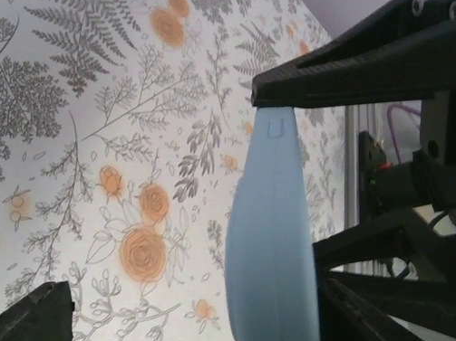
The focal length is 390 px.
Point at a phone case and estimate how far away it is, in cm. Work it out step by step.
Pixel: (272, 262)
Opposite edges: (226, 248), (311, 241)
Size in the image = √((311 - 226)² + (248 - 241)²) = 85 px
True size ≈ 1.6 cm
Distance = focal length × true size / size in the image = 390 × 1.6 / 85 = 7.3 cm
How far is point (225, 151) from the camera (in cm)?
37.3
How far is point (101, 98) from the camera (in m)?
0.29
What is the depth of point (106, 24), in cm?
31.9
